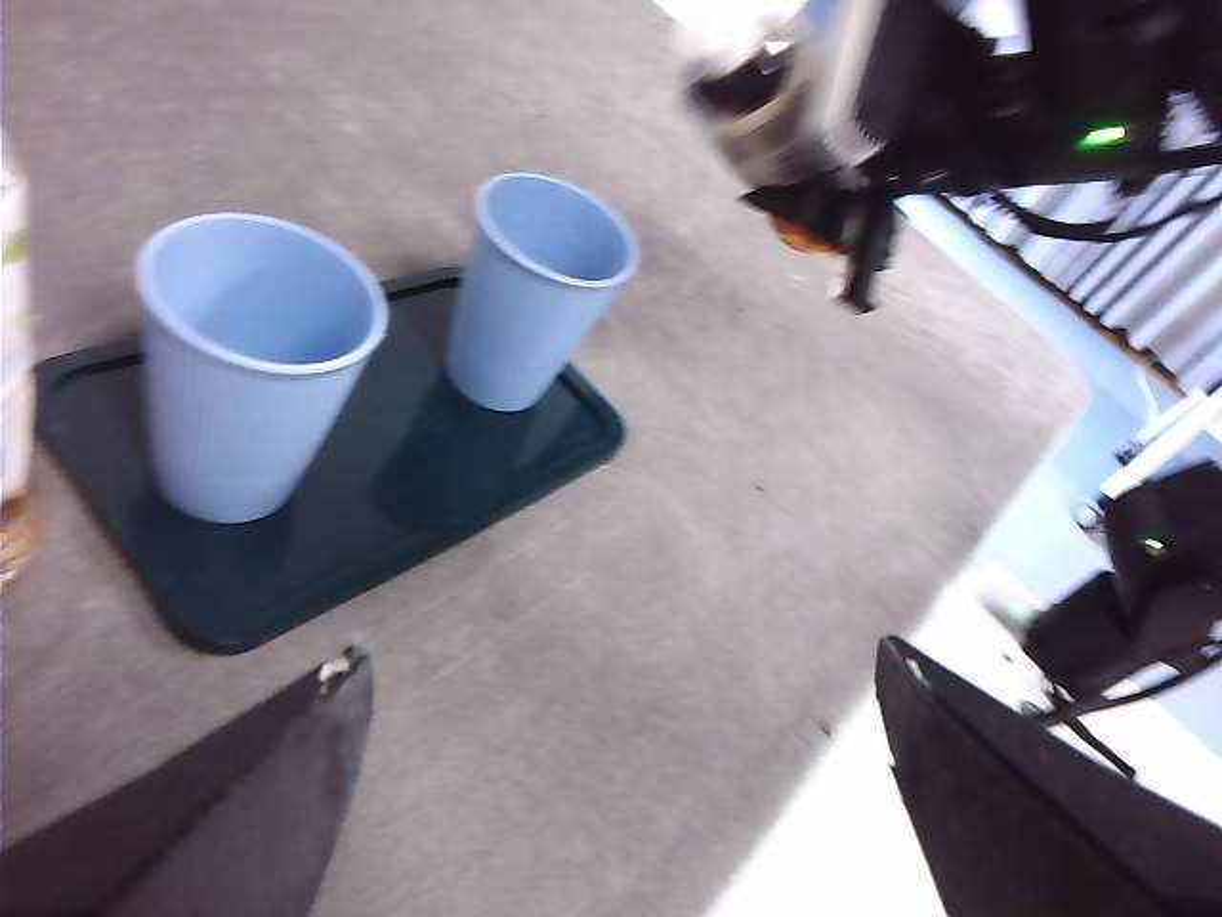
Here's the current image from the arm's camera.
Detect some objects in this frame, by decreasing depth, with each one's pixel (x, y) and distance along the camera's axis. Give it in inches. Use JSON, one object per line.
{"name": "blue plastic cup", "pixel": [545, 260], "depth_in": 18.9}
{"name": "dark green tray", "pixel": [409, 470], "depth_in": 17.0}
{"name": "blue plastic cup", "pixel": [260, 331], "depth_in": 14.4}

